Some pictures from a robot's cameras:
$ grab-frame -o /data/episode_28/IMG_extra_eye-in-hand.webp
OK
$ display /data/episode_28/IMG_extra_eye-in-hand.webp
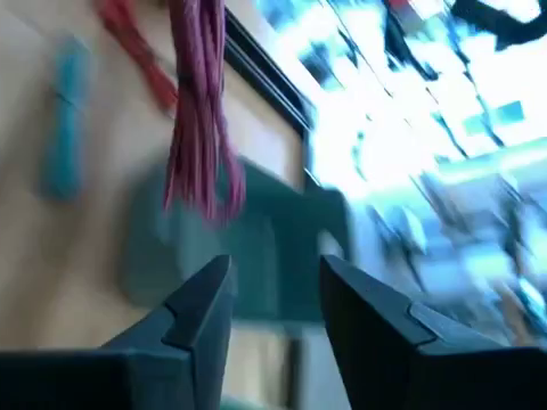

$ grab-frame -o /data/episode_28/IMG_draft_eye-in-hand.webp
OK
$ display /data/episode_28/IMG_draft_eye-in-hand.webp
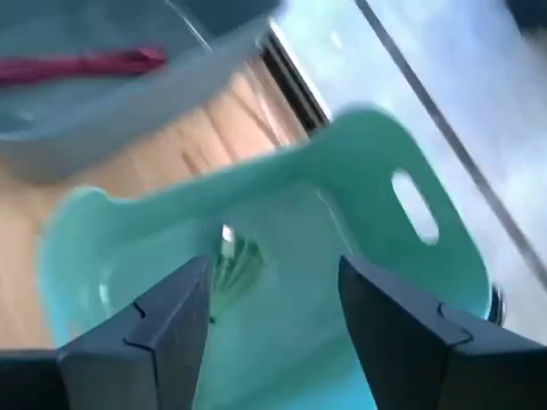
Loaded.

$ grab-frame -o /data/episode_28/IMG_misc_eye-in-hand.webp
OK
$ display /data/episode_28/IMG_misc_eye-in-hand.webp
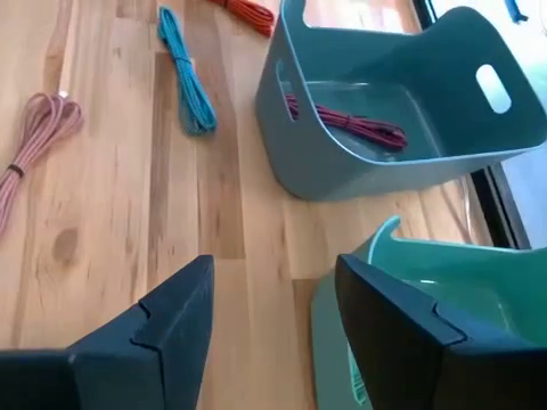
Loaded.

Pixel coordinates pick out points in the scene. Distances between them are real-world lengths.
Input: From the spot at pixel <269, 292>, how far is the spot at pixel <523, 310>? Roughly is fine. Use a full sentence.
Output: In the real scene, the spot at pixel <269, 292> and the spot at pixel <523, 310> are separated by 277 millimeters, point to point.
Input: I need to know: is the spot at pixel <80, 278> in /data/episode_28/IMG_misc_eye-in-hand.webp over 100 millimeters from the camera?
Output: Yes
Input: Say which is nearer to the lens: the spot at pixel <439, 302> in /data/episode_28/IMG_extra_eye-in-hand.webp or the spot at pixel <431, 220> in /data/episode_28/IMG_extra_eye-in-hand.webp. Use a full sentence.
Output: Between the spot at pixel <439, 302> in /data/episode_28/IMG_extra_eye-in-hand.webp and the spot at pixel <431, 220> in /data/episode_28/IMG_extra_eye-in-hand.webp, the one more in the foreground is the spot at pixel <439, 302> in /data/episode_28/IMG_extra_eye-in-hand.webp.
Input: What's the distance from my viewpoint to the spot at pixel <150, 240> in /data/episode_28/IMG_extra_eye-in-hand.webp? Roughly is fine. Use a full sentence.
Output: Seen from the camera, the spot at pixel <150, 240> in /data/episode_28/IMG_extra_eye-in-hand.webp lies at a depth of 299 millimeters.
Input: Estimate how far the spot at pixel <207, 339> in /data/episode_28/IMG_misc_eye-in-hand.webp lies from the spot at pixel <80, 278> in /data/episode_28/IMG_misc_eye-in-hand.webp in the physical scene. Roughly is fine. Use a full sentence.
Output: distance from the spot at pixel <80, 278> in /data/episode_28/IMG_misc_eye-in-hand.webp to the spot at pixel <207, 339> in /data/episode_28/IMG_misc_eye-in-hand.webp is roughly 233 millimeters
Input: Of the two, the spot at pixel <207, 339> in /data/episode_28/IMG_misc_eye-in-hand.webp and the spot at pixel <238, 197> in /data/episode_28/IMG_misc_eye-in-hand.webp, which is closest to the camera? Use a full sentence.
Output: Out of the spot at pixel <207, 339> in /data/episode_28/IMG_misc_eye-in-hand.webp and the spot at pixel <238, 197> in /data/episode_28/IMG_misc_eye-in-hand.webp, closest to the camera is the spot at pixel <207, 339> in /data/episode_28/IMG_misc_eye-in-hand.webp.
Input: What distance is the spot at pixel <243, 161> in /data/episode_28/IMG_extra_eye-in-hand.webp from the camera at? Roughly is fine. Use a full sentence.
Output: The spot at pixel <243, 161> in /data/episode_28/IMG_extra_eye-in-hand.webp has a depth from the camera of 413 millimeters.
